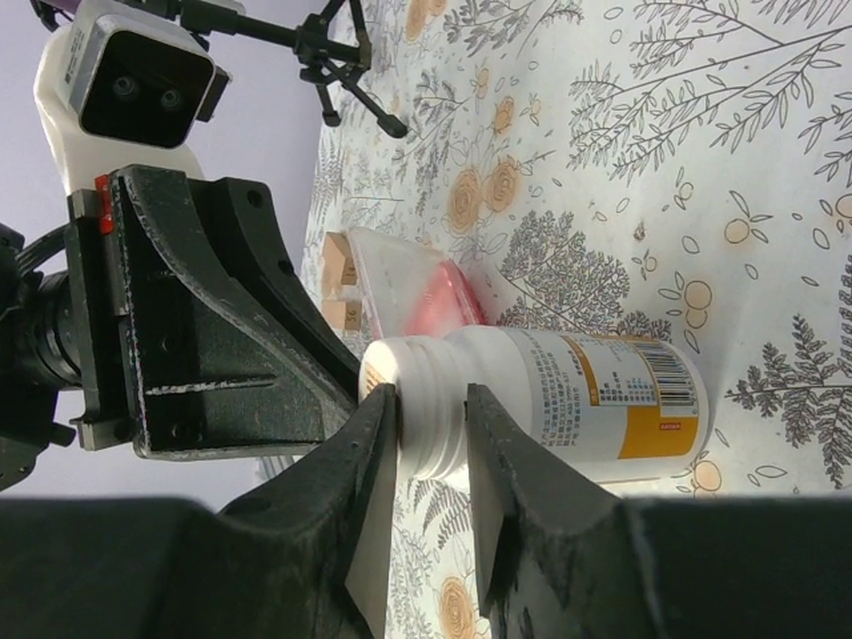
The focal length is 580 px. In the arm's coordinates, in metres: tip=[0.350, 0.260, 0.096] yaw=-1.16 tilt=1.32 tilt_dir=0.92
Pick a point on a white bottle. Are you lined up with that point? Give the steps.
White bottle: at (602, 396)
Spot straight below the gripper: (451, 396)
Gap right in the image ≈ 0.004 m
Gap up in the image ≈ 0.001 m
Image right, in the arm's axes = (cos(yaw), sin(yaw)) = (cos(-1.16), sin(-1.16)) = (0.399, -0.917)
Image up, in the arm's axes = (-sin(yaw), cos(yaw)) = (0.917, 0.399)
Move = gap right × image right + gap up × image up = 0.004 × (0.399, -0.917) + 0.001 × (0.917, 0.399) = (0.003, -0.003) m
New position = tip + move = (0.350, 0.260) + (0.003, -0.003) = (0.353, 0.257) m
Length of the move = √(0.003² + (-0.003)²) = 0.004 m
Lined up (within 0.02 m)? 0.004 < 0.02, so yes
